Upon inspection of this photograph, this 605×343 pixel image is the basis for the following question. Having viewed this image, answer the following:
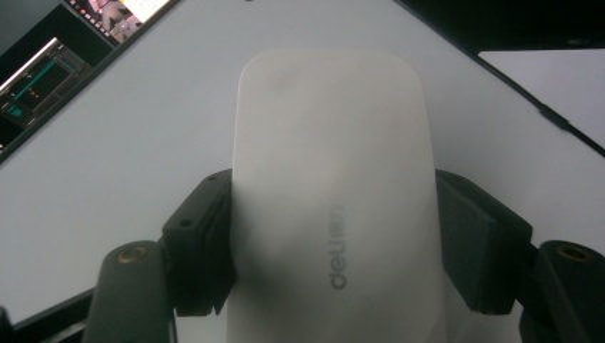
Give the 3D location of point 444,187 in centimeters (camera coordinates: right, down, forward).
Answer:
(4.1, 0.5, 8.9)

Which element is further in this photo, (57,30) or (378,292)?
(57,30)

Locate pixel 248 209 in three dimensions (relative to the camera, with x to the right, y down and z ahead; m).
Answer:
(-0.016, 0.011, 0.090)

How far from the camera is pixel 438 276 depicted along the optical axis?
86mm

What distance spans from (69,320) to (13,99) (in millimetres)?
1638

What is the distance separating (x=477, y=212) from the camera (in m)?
0.07

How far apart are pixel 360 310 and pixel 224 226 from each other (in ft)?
0.14

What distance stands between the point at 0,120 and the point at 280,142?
165.4 centimetres

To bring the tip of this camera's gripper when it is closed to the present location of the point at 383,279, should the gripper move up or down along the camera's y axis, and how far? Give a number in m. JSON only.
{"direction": "down", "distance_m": 0.022}

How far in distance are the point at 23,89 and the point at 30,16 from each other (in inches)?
11.10

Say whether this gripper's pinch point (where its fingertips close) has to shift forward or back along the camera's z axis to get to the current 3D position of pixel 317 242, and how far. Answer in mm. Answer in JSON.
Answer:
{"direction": "back", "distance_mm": 27}

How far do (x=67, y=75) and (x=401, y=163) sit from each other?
5.399ft

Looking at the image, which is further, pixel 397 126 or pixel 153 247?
pixel 397 126

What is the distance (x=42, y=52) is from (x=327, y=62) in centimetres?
161.3

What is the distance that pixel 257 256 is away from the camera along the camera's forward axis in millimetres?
86

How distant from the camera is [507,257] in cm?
6.8

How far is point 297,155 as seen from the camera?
93mm

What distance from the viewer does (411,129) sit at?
0.318 feet

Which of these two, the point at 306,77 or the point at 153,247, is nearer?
the point at 153,247

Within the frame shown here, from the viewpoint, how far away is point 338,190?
3.57 inches

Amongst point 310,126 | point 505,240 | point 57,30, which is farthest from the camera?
point 57,30

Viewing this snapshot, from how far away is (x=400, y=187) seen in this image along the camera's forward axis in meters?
0.09

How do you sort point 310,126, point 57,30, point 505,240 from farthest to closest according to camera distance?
point 57,30 > point 310,126 > point 505,240

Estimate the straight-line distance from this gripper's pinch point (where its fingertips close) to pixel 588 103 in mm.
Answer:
277

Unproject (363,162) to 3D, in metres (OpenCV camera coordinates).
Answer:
(0.018, -0.003, 0.093)

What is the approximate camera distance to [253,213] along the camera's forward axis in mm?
89

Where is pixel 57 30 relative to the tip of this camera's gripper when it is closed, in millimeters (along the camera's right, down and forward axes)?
(-1006, -580, 1136)
